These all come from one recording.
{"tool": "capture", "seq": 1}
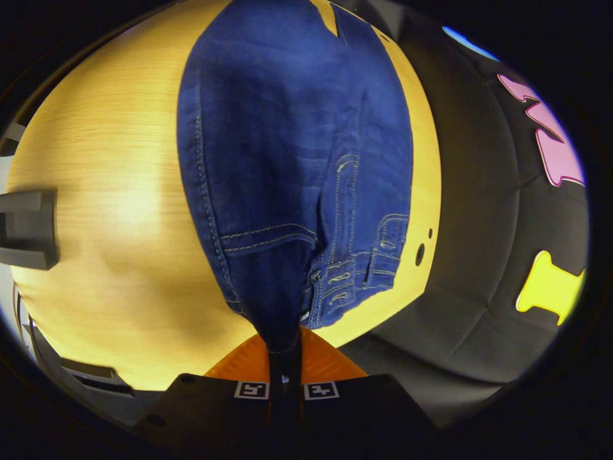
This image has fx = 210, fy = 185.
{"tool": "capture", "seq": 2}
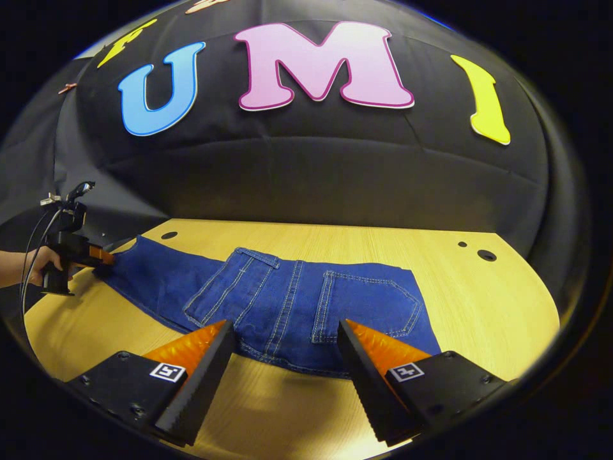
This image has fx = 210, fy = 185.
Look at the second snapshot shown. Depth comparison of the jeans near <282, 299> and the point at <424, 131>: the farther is the point at <424, 131>.
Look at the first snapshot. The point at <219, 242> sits 0.11 m from the camera.
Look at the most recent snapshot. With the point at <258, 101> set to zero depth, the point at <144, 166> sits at 0.12 m.
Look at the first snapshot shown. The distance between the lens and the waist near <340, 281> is 0.18 m.
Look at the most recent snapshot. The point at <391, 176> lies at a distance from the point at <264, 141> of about 0.31 m.
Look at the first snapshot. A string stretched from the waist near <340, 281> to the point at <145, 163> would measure 0.18 m.
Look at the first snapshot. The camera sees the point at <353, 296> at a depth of 0.20 m.
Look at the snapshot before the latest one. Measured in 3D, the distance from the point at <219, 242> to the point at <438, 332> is 0.59 m.
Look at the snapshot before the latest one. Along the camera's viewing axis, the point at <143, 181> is 0.09 m out.
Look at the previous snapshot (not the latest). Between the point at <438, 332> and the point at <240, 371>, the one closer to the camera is the point at <240, 371>.
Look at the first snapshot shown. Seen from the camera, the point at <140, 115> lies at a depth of 0.07 m.
